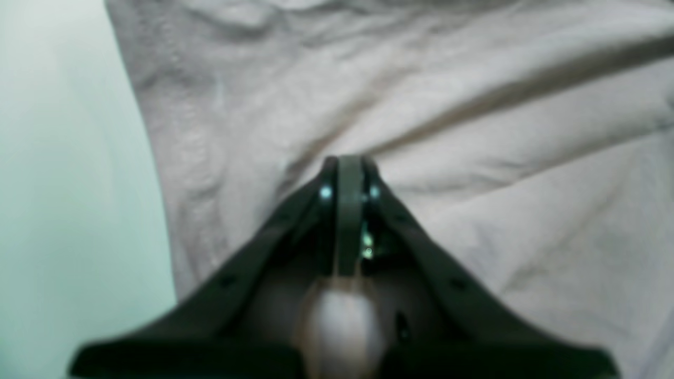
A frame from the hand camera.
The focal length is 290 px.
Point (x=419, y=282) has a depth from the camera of 6.8 centimetres.
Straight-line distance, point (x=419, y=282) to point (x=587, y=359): 3.2 centimetres.
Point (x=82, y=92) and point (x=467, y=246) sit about 16.7 centimetres from each other.
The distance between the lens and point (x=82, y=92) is 10.7 centimetres.
